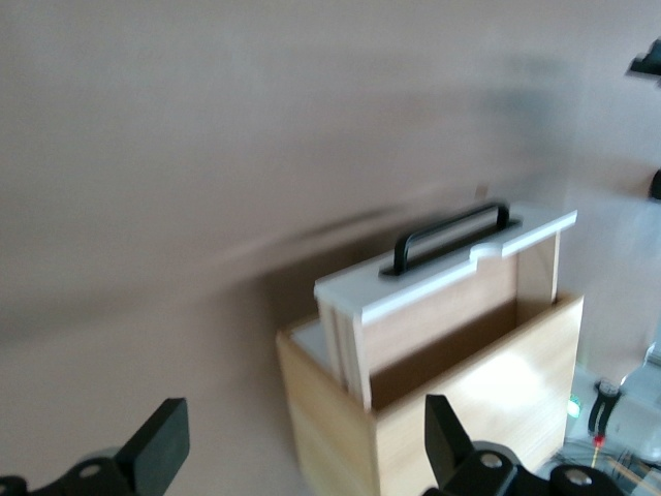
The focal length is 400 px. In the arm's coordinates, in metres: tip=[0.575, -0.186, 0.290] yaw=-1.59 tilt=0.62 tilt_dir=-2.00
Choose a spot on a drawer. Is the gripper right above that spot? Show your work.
Drawer: at (444, 274)
Where the gripper would land: (159, 238)
Gap right in the image ≈ 0.214 m
Gap up in the image ≈ -0.030 m
Image right, in the arm's axes = (cos(yaw), sin(yaw)) = (cos(-1.59), sin(-1.59)) = (-0.019, -1.000)
Image up, in the arm's axes = (-sin(yaw), cos(yaw)) = (1.000, -0.019)
Move = gap right × image right + gap up × image up = 0.214 × (-0.019, -1.000) + (-0.030) × (1.000, -0.019) = (-0.034, -0.213) m
Target = tip + move = (0.575, -0.186) + (-0.034, -0.213) = (0.541, -0.399) m
Length of the move = √((-0.034)² + (-0.213)²) = 0.216 m
Lined up (within 0.02 m)? 0.216 ≥ 0.02, so no
